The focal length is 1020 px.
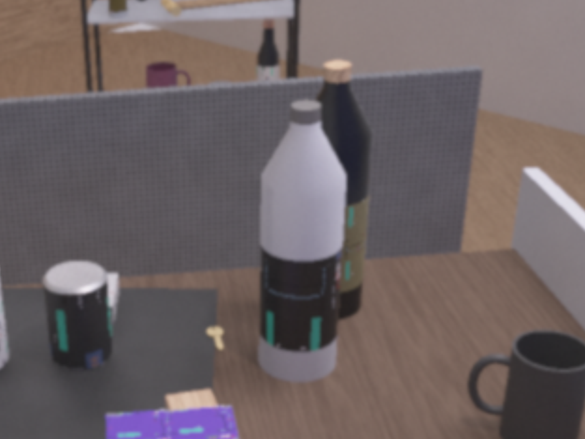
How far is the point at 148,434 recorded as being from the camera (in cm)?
93.4

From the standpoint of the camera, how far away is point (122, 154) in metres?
1.54

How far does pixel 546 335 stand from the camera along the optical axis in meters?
1.08

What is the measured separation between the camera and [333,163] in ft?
3.53

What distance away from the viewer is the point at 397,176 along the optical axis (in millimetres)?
1652

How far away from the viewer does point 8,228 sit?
1553 mm

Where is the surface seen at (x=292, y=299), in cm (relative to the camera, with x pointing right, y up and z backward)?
(-0.1, -8.7, -111.4)

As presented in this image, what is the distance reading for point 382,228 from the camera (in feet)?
5.54

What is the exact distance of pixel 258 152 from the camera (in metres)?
1.59

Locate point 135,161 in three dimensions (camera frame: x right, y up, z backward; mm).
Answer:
(-239, 89, -1550)

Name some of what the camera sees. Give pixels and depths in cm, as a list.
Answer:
- bottle (301, 251): 108.8 cm
- mug (541, 393): 102.4 cm
